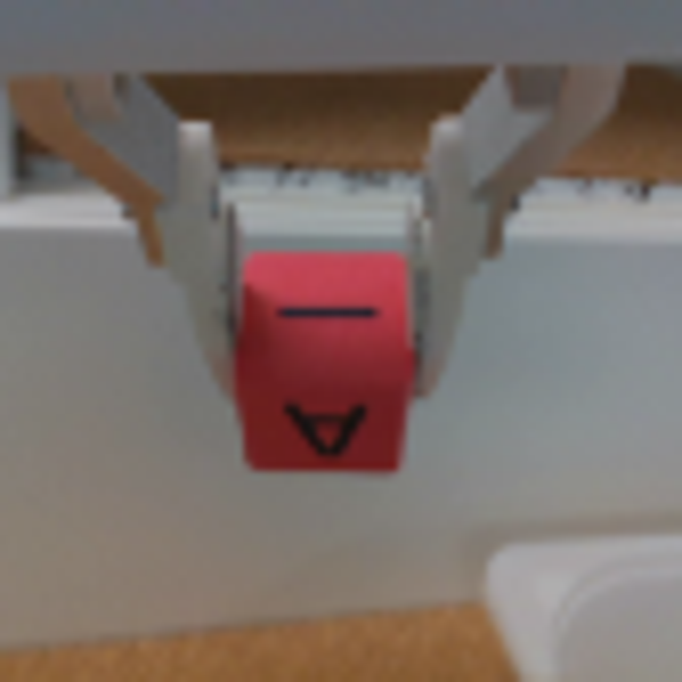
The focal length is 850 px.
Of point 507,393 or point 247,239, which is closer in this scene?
point 247,239

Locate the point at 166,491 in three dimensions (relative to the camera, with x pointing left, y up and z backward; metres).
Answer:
(0.091, -0.074, -0.427)

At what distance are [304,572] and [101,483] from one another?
0.13 metres

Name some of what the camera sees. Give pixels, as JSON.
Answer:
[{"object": "pink block", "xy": [328, 377]}]

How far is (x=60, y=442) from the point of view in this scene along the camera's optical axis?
0.40 m

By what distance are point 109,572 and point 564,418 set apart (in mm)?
254

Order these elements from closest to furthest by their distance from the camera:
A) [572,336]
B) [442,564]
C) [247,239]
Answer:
[247,239] < [572,336] < [442,564]

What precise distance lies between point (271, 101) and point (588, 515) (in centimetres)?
30.6

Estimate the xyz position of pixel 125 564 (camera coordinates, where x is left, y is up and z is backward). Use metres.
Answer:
(0.116, -0.116, -0.447)

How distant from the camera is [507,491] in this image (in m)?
0.48

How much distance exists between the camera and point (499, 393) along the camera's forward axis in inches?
17.43

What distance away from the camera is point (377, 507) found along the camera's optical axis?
0.47m

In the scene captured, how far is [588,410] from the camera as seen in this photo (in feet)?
1.52

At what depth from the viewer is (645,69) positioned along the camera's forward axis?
617mm

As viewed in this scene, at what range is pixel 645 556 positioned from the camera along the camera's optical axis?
460mm

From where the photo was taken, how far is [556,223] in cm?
41.2

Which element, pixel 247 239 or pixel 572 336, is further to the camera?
pixel 572 336

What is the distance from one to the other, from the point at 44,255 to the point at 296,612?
0.26m
